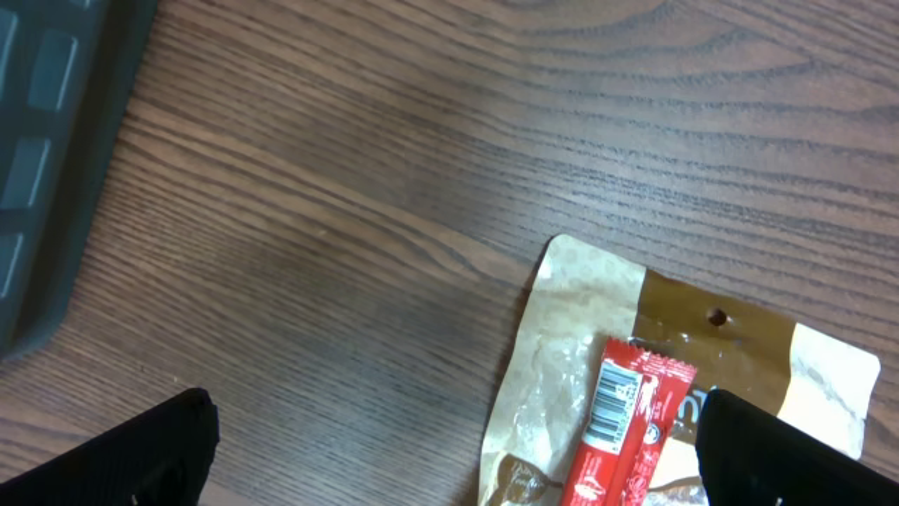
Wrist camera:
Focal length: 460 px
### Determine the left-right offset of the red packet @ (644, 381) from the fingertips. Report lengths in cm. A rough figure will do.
right by 7 centimetres

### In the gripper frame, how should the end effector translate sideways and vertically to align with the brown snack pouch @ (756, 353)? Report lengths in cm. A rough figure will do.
right by 13 centimetres, down by 5 centimetres

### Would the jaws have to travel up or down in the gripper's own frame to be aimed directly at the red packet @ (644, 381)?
down

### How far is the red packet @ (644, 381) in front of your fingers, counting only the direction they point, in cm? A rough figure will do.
about 6 centimetres

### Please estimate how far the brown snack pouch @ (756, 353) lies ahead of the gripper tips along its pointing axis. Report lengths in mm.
about 81 millimetres

